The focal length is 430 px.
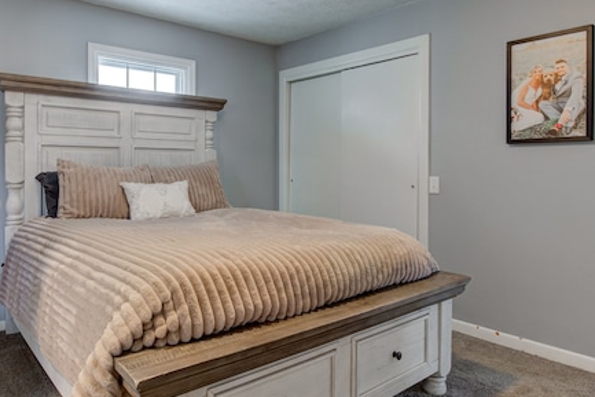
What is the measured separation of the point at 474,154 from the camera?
9.72 feet

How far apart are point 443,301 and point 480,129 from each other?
1.36 m

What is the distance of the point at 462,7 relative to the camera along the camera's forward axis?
2.98 meters

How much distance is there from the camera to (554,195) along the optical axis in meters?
2.64

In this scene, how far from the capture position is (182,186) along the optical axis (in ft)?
9.70

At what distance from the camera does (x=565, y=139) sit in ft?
8.44

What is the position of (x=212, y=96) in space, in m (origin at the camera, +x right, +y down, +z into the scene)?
(-0.78, -0.92, 3.84)

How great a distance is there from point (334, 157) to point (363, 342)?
238 cm

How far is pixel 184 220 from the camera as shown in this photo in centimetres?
251

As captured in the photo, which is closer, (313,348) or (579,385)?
(313,348)

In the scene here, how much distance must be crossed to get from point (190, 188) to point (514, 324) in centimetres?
227

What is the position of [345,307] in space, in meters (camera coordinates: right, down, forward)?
(0.17, 0.41, 1.66)

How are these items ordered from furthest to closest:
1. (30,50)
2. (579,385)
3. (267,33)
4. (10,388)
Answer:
(267,33) → (30,50) → (579,385) → (10,388)

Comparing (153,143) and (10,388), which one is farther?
(153,143)

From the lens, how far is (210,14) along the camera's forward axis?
3357 millimetres

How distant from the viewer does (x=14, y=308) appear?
6.86ft

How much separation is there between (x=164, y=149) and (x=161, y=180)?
19.2 inches

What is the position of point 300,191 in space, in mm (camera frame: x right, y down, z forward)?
(13, -69, 4231)

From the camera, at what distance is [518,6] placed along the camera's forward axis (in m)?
2.74

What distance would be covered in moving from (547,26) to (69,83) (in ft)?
9.73

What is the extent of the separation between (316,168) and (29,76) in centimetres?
243

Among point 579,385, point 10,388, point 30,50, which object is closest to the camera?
point 10,388

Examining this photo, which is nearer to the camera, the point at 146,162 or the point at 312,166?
the point at 146,162
